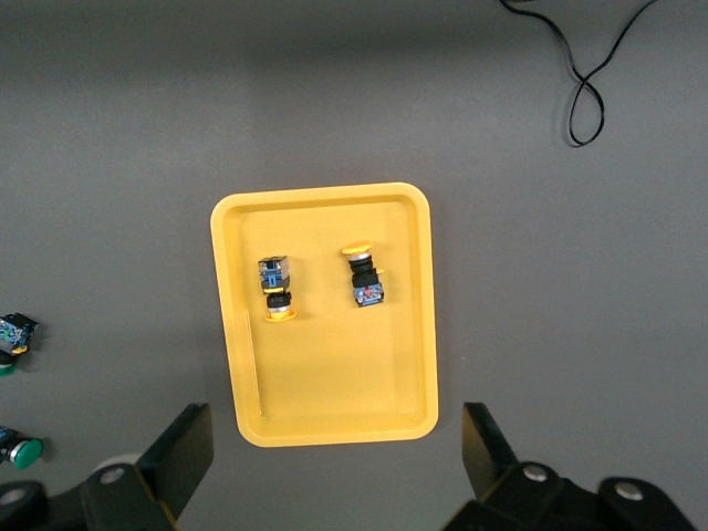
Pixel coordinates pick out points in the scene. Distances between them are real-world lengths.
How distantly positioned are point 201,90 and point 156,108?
0.062 m

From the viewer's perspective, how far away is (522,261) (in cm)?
54.6

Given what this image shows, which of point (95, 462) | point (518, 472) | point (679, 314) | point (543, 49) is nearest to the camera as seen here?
point (518, 472)

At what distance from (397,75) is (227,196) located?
257 millimetres

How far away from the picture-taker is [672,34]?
0.496 metres

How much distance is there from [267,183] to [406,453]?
0.414 m

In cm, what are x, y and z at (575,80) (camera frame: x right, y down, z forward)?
(26.1, -22.4, 50.7)

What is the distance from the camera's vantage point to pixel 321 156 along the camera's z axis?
0.531 m

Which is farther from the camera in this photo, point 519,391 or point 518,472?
point 519,391

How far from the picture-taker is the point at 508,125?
1.700ft

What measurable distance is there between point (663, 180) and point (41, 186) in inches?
30.98

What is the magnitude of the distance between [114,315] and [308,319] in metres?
0.264

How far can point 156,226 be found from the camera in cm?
55.3

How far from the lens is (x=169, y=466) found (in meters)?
0.118

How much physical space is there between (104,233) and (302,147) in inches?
11.19

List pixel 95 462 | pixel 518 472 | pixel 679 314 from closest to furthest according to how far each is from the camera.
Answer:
pixel 518 472
pixel 679 314
pixel 95 462

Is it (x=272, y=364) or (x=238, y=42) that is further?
(x=272, y=364)

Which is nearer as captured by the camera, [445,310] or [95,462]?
[445,310]

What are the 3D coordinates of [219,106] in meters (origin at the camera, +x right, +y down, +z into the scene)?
(-0.169, -0.198, 0.525)

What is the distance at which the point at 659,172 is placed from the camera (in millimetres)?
522

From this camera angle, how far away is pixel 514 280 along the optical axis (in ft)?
1.808

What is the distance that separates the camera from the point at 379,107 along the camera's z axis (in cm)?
51.9

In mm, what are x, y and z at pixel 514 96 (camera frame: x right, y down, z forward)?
(190, -205, 512)
